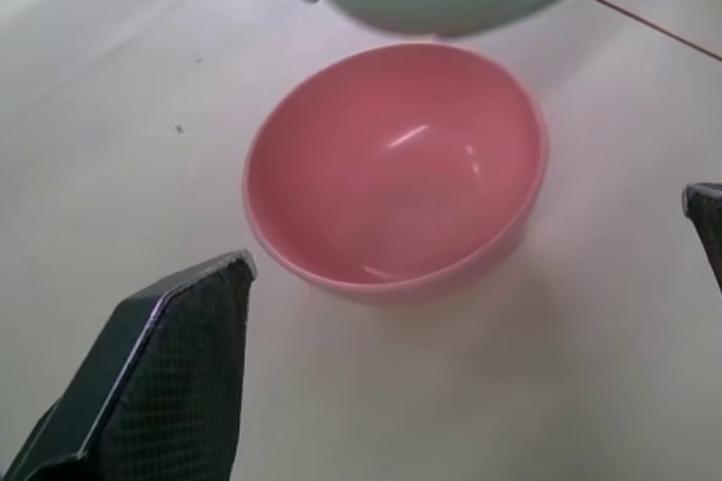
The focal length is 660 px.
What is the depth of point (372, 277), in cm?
29.7
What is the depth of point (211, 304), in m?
0.087
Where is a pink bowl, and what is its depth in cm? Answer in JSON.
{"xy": [396, 171], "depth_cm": 33.4}
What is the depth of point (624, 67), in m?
0.366
